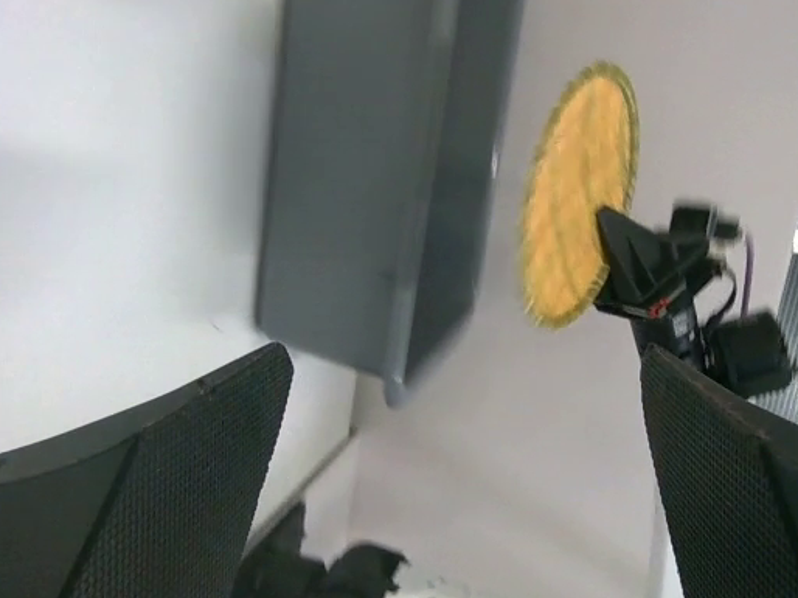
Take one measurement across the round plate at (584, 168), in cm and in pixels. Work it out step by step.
Actual size ≈ 18.6 cm
Edge pixels: (552, 327), (605, 62)
Size in the image = √((605 - 552)² + (327 - 62)²) = 270 px
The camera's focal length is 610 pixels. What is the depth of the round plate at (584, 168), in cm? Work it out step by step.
Distance from the camera = focal length × actual size / size in the image = 610 × 18.6 / 270 = 42.0 cm
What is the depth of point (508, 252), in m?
0.84
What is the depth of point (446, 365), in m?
0.88
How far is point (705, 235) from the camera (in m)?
0.56
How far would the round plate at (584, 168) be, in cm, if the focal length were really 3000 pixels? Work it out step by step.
Distance from the camera = focal length × actual size / size in the image = 3000 × 18.6 / 270 = 206.7 cm
